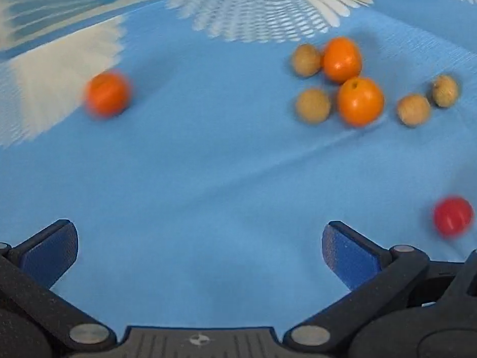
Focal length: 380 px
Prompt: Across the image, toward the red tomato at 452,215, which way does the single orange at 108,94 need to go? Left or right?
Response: right

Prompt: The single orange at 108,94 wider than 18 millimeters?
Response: yes

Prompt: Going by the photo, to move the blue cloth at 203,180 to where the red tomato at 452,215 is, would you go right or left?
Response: right

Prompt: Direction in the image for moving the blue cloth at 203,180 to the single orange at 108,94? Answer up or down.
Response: up

